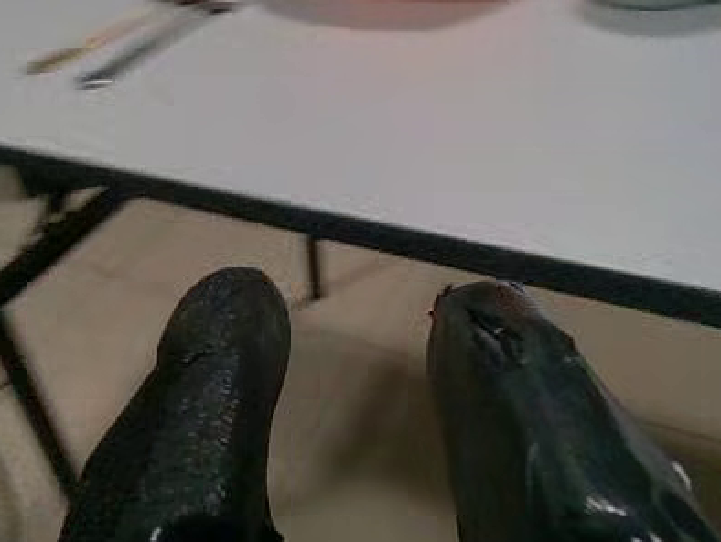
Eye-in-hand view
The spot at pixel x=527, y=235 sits 31 cm from the camera.
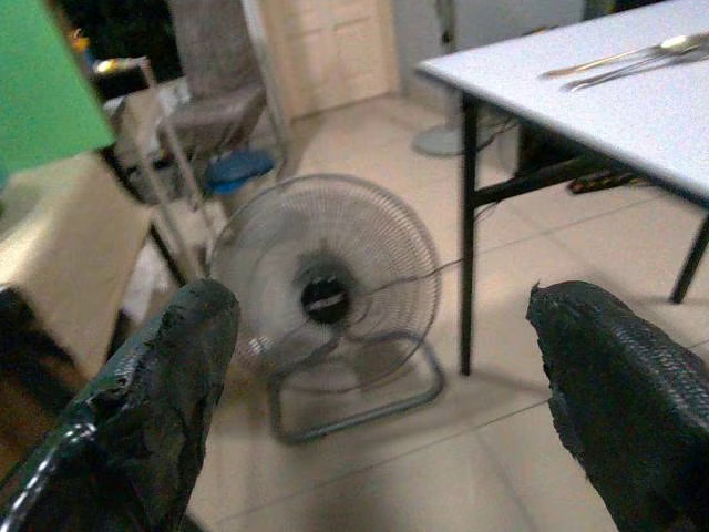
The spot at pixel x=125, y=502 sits 6 cm from the camera.
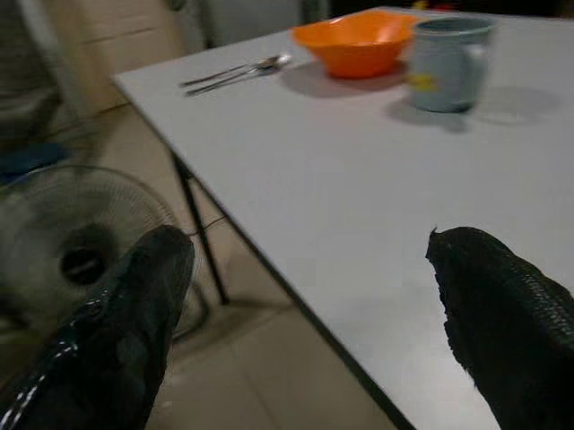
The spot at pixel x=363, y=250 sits 25 cm from the camera.
